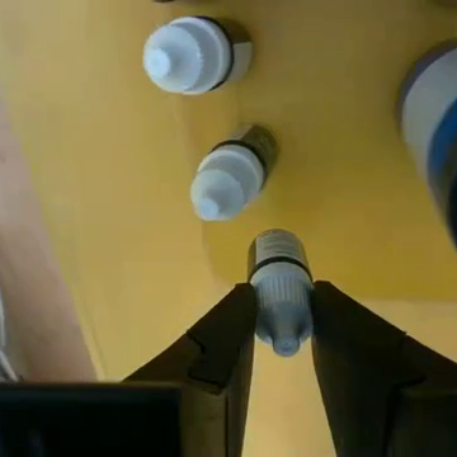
Q: Can you tell how far the white-capped food coloring bottle at column 279, row 286 is from the camera in centimeters? A rough figure will do.
A: 10
Q: Is the breadth of the white-capped food coloring bottle at column 279, row 286 smaller than 2.7 centimeters?
A: yep
